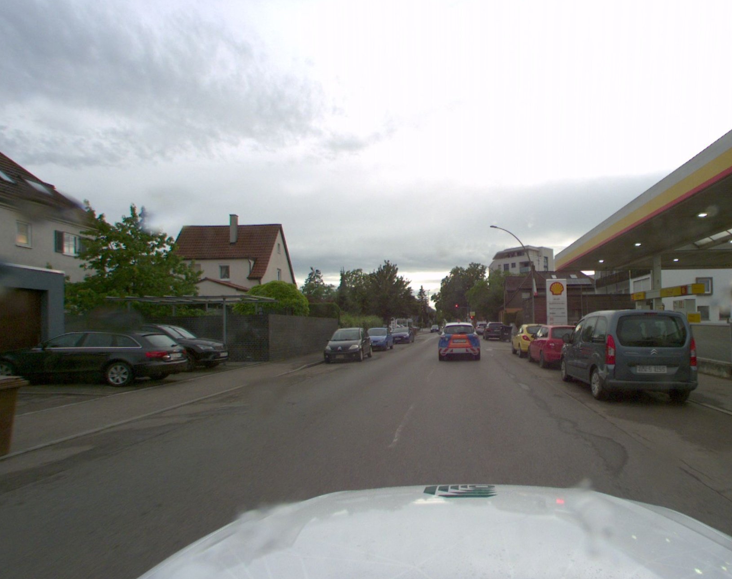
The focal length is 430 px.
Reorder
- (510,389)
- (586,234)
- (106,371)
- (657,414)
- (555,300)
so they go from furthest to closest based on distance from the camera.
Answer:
(555,300)
(586,234)
(106,371)
(510,389)
(657,414)

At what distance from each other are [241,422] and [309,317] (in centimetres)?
1653

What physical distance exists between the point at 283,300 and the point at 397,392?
16.6 metres

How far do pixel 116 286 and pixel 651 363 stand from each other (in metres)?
24.0

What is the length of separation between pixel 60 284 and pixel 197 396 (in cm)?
834

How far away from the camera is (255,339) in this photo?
19.5 m

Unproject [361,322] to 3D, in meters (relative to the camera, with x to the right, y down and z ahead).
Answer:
(-0.06, 2.68, 35.34)

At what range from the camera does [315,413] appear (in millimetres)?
8036

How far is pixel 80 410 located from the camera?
963cm

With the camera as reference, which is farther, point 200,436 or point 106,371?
point 106,371

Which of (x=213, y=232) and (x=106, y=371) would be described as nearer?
(x=106, y=371)

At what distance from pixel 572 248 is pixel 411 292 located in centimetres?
2981

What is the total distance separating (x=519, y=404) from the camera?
7.53 metres

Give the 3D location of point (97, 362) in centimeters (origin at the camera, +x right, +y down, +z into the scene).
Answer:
(-661, 191, 1263)

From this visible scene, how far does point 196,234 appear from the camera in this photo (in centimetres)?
4314

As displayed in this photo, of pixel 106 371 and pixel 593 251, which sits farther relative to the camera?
pixel 593 251

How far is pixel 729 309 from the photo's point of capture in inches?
1389

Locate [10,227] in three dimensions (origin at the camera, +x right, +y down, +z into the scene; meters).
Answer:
(-16.27, -2.73, 24.75)

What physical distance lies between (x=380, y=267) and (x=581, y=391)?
44844mm

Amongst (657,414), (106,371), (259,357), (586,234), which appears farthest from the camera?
(586,234)

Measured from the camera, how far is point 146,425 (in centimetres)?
829

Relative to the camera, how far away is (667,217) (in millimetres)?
14317

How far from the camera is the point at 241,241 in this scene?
41634 mm
